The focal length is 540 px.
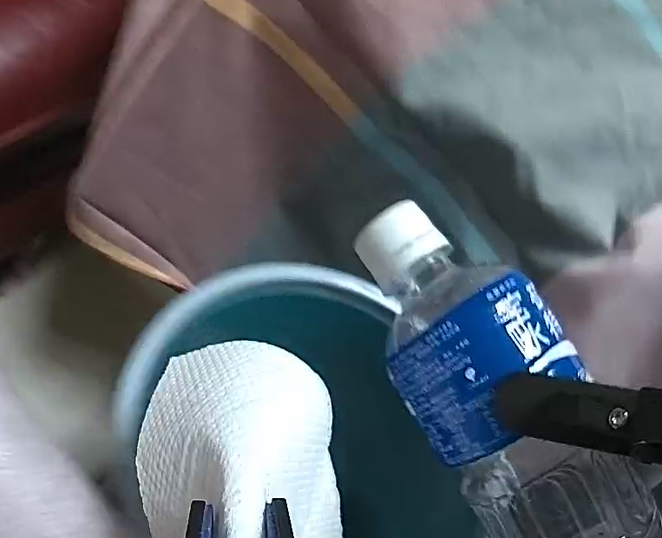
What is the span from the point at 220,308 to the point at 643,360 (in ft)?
0.865

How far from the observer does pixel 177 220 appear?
0.388 metres

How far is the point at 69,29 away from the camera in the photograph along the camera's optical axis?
462mm

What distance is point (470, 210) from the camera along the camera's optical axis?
330 mm

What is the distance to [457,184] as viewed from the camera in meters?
0.324

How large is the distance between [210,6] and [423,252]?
0.233 metres

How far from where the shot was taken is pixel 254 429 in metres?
0.126

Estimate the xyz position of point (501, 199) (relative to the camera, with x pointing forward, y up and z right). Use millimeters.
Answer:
(313, 45, 104)

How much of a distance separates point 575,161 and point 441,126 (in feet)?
0.274

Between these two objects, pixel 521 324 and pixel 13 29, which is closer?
pixel 521 324

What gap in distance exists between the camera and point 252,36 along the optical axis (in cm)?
32.2

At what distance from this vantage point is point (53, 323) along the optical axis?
2.233 ft

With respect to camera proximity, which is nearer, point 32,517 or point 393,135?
point 32,517

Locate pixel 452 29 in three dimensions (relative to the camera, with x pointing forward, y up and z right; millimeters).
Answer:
(291, 144, 76)

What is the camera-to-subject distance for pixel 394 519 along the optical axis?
1.239 ft

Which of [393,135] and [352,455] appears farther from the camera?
[352,455]

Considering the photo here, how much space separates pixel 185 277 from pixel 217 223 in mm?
56

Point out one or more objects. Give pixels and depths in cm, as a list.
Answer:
- white paper towel (240,422): 12.7 cm
